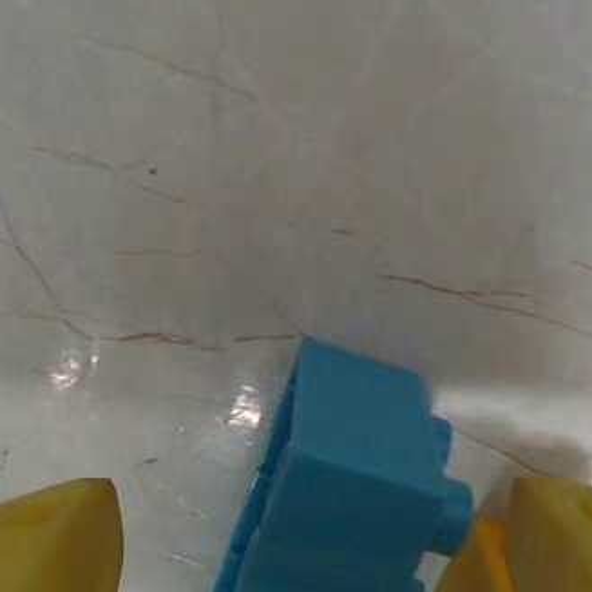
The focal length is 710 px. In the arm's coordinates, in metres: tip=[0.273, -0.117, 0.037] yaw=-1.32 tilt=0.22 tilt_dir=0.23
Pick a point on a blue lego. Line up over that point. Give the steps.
Blue lego: at (353, 509)
Where the gripper would land: (312, 517)
Gap right in the image ≈ 0.006 m
Gap up in the image ≈ 0.006 m
Image right, in the arm's axes = (cos(yaw), sin(yaw)) = (cos(-1.32), sin(-1.32)) = (0.248, -0.969)
Image up, in the arm's axes = (-sin(yaw), cos(yaw)) = (0.969, 0.248)
Move = gap right × image right + gap up × image up = 0.006 × (0.248, -0.969) + 0.006 × (0.969, 0.248) = (0.007, -0.004) m
New position = tip + move = (0.273, -0.117) + (0.007, -0.004) = (0.280, -0.121) m
Length of the move = √(0.007² + (-0.004)²) = 0.008 m
Lined up before the move (within 0.02 m)? 0.008 < 0.02, so yes
